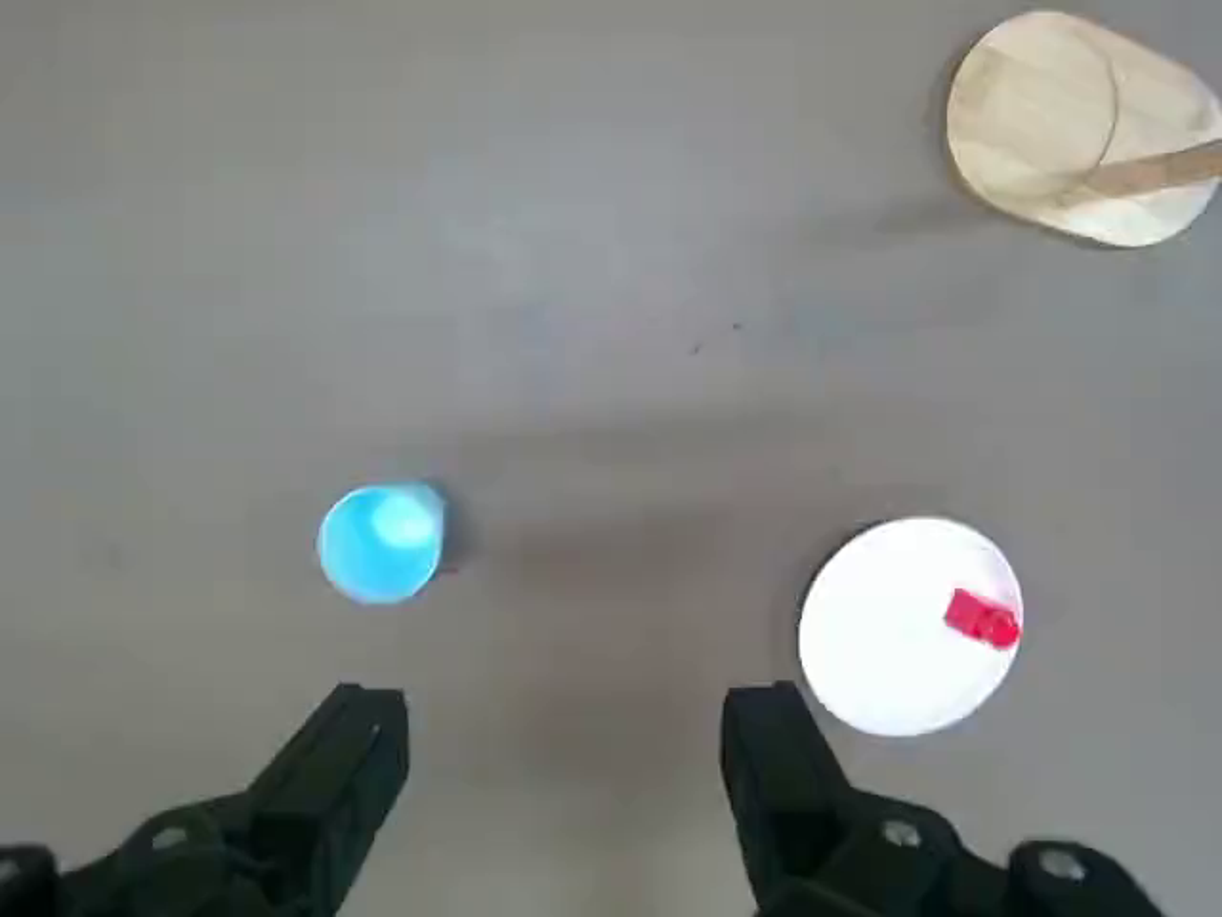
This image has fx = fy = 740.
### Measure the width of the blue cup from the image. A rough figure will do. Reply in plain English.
The blue cup has a width of 8 cm.

